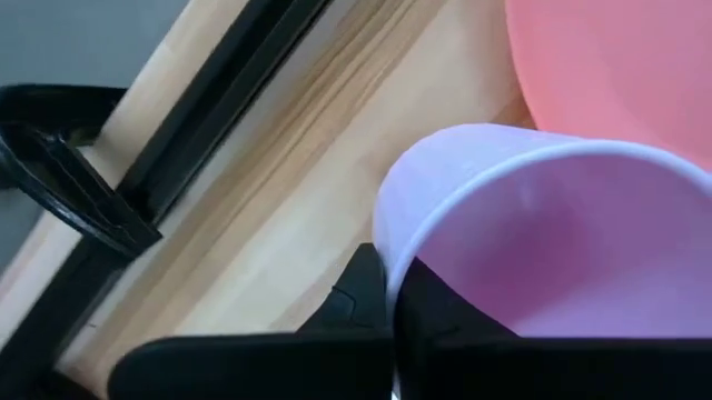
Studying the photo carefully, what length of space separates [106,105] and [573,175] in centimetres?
19.6

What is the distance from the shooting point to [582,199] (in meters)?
0.12

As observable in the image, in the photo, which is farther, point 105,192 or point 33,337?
point 33,337

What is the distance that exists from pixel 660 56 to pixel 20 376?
0.33m

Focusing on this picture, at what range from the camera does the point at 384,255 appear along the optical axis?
0.09 metres

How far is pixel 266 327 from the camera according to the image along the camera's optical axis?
0.609ft

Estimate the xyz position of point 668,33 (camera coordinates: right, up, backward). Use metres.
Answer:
(0.130, 0.071, -0.149)

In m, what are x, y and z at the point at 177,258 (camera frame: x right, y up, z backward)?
(-0.089, -0.027, -0.176)

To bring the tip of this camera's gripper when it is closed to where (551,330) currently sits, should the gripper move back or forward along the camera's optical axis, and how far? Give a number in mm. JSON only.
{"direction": "forward", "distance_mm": 20}

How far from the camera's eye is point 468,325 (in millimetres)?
61

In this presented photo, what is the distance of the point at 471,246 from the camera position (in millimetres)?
148

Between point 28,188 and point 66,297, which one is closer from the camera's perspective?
point 28,188

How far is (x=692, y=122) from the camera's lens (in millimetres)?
157

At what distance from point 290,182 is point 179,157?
0.159ft

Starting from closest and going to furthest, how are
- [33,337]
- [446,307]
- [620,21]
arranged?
[446,307] < [620,21] < [33,337]

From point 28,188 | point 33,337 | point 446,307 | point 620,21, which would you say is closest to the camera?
point 446,307

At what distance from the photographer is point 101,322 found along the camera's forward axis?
185 mm

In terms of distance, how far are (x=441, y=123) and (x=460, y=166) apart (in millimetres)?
77

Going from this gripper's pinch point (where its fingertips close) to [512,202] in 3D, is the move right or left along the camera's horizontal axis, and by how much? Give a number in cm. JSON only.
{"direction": "right", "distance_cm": 5.1}

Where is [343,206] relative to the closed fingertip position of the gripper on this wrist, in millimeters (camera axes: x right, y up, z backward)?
(-17, 17, -60)

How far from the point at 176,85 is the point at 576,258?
0.17 m

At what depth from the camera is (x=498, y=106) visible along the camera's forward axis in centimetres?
15.8

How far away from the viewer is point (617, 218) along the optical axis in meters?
0.12

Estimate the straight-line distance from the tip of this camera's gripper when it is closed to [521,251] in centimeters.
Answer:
6.6

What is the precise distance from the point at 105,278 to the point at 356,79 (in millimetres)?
148

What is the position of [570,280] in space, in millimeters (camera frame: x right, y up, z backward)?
(78, -29, -132)
